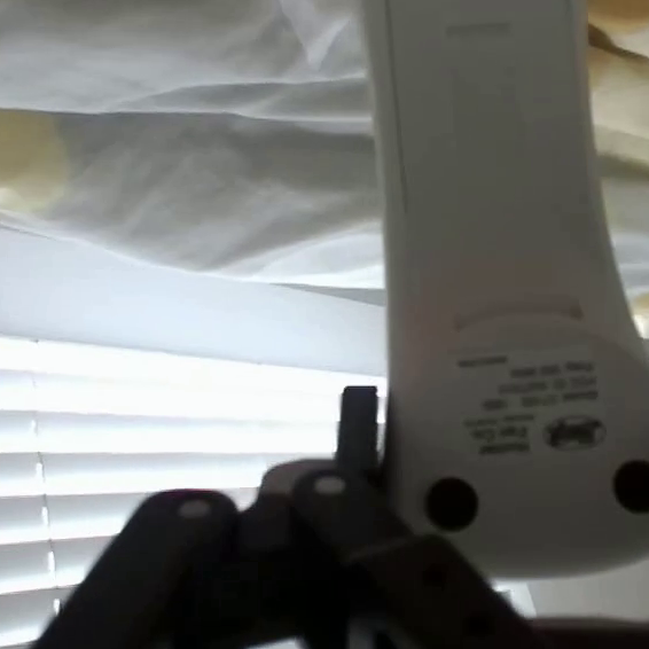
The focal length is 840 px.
Operator: What width must the gripper clear to close on the label? Roughly is fine.
Robot: 2 cm.
